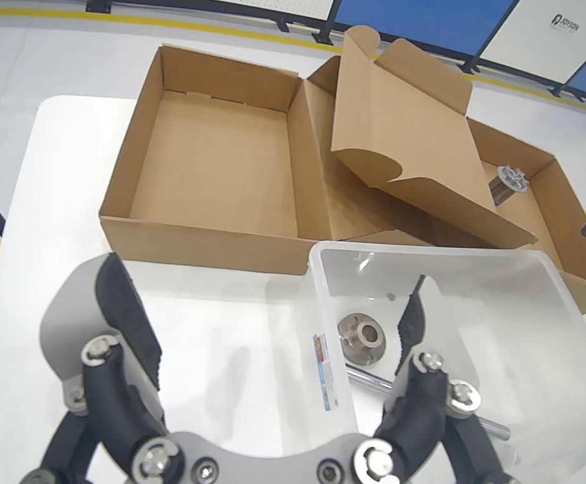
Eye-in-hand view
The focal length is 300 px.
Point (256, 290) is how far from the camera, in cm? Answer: 33 cm
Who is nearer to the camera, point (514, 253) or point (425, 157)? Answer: point (514, 253)
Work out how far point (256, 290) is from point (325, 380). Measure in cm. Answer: 13 cm
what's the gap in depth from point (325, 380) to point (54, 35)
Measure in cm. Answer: 116 cm
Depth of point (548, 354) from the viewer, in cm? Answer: 34 cm
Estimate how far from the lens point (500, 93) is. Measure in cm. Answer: 249 cm
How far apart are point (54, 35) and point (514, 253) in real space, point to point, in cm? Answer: 209 cm
